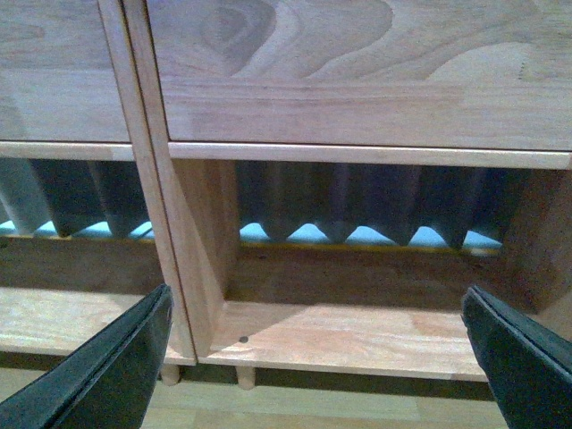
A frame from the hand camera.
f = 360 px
Q: is point 441,106 more distant from the lens than point 261,292
(yes/no)
A: No.
Q: which is deeper point 291,189 or point 479,79
Tell me briefly.
A: Comparing point 291,189 with point 479,79, the object at greater depth is point 291,189.
Q: does point 5,295 sit further than 1000 mm away from the lens
(yes/no)
A: No.
